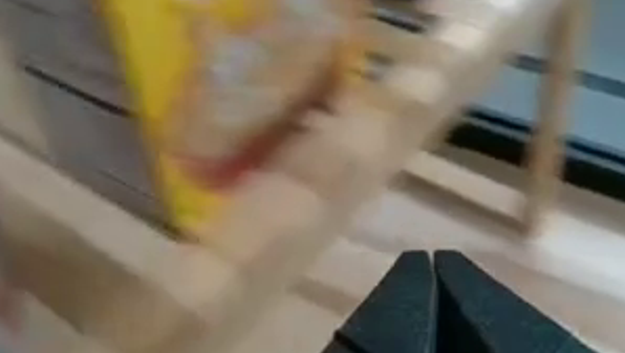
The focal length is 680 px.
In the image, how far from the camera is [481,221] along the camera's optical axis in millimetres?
369

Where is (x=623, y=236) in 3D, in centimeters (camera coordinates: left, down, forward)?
(-16.6, 3.2, 35.1)

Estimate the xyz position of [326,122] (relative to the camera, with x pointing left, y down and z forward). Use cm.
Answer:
(-0.4, -1.4, 17.8)

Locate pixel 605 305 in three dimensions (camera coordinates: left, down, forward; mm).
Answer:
(-143, 63, 322)

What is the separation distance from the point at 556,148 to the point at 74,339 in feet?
0.841

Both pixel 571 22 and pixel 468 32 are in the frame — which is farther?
pixel 571 22

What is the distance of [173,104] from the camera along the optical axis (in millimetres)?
133

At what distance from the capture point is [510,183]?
0.386 m

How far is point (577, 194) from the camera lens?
1.236 feet

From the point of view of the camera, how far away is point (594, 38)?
192.5 cm

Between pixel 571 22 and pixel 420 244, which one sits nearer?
pixel 571 22

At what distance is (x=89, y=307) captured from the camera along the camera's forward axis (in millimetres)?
142

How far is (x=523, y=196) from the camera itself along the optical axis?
0.351 m

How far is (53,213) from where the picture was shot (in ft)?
0.531

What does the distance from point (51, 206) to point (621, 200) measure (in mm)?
311

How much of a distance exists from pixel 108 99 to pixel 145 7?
0.069ft

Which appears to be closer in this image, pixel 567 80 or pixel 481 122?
pixel 567 80

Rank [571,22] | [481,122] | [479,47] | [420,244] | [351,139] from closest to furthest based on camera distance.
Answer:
[351,139] → [479,47] → [571,22] → [420,244] → [481,122]

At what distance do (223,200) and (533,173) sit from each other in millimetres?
222

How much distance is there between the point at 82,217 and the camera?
6.31 inches

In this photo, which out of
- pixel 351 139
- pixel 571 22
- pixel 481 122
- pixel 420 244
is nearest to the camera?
pixel 351 139

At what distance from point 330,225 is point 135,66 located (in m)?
0.066

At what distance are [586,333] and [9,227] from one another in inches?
10.12
